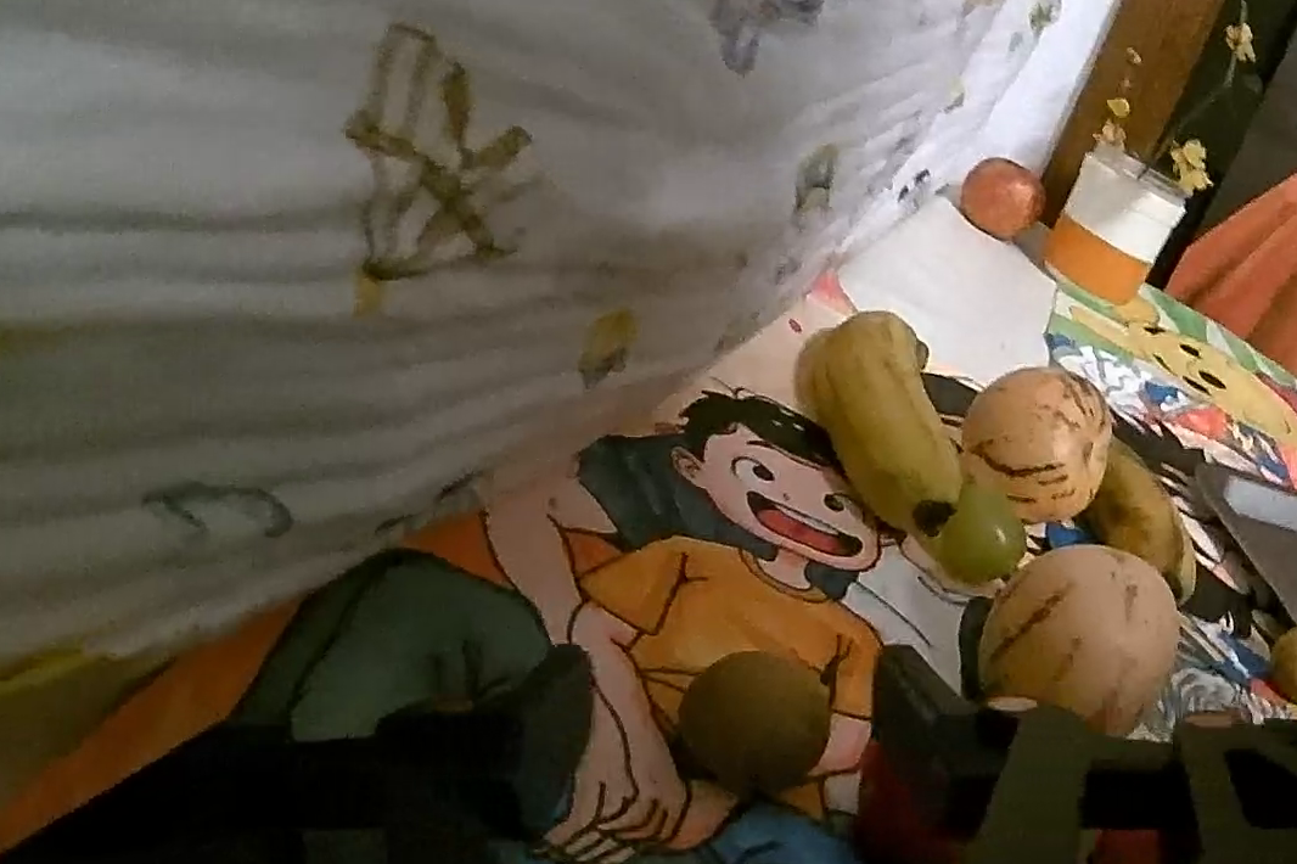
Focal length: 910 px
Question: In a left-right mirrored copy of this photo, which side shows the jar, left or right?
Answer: Left

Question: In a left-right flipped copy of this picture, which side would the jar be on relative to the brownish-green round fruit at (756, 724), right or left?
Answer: Left

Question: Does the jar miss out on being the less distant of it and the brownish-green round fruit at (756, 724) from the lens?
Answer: Yes

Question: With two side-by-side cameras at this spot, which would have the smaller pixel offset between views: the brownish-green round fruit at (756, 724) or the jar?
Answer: The jar

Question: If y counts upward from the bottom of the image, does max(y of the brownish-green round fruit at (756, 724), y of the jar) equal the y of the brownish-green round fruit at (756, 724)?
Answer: No

